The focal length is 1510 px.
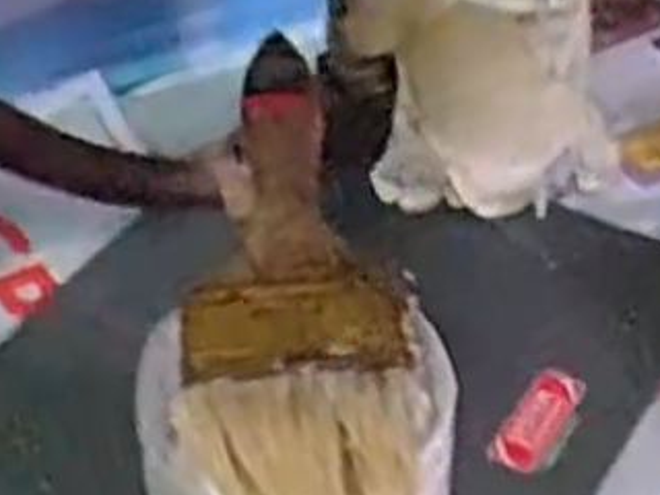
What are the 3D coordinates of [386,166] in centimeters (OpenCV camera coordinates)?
(2.1, -3.0, 55.6)

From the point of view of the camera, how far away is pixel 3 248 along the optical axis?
59.6cm

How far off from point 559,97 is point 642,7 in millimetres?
231

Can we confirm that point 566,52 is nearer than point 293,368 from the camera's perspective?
No

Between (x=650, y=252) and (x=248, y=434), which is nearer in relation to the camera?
(x=248, y=434)

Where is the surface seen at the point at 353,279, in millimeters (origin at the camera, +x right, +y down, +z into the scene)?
(7, 9, 418)

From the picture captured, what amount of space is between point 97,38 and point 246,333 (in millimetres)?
277

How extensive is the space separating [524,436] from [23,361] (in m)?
0.183

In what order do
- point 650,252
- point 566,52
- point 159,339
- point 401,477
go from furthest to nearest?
point 650,252, point 566,52, point 159,339, point 401,477

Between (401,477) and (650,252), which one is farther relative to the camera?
(650,252)

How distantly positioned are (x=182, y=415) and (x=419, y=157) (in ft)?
0.621

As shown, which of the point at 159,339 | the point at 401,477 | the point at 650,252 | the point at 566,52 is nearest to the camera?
the point at 401,477

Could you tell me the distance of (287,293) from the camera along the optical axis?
1.370 feet

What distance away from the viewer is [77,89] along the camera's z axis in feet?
2.143

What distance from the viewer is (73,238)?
1.954 ft

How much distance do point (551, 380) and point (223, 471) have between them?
196 mm

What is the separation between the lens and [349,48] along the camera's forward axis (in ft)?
1.809

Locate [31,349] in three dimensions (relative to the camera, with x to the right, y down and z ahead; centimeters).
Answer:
(-10.8, 3.7, 56.0)

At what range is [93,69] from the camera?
0.652 meters

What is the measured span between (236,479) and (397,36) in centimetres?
21.7

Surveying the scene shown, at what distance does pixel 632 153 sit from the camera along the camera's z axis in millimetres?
635

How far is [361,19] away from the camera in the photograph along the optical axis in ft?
1.781

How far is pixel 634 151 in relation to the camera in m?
0.634
